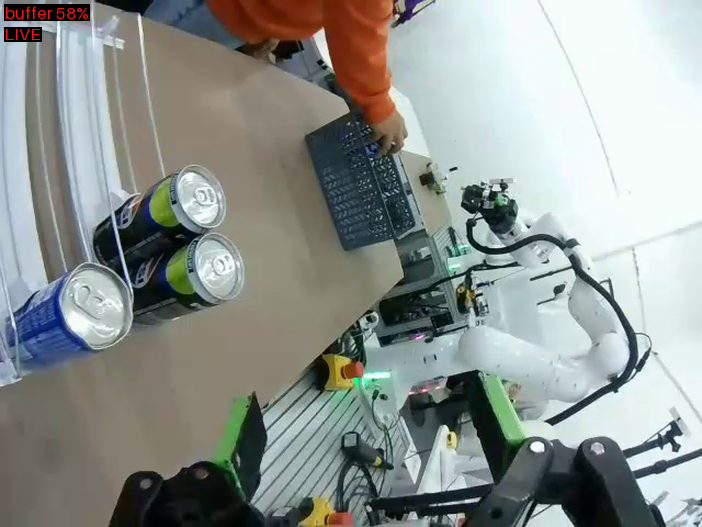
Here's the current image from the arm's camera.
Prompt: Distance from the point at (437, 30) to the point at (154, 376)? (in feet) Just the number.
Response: 14.5

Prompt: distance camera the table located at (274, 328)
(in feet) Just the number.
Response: 1.9

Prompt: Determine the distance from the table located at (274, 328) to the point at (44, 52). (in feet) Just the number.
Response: 1.6

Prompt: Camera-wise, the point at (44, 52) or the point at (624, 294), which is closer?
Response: point at (44, 52)

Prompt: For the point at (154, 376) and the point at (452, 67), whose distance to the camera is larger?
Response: point at (452, 67)

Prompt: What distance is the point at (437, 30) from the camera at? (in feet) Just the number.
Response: 12.1

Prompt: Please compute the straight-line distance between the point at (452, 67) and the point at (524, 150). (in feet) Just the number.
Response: 3.8

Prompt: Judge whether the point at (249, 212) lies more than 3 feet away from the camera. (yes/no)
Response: no

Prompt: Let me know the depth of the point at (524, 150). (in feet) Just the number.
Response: 12.0

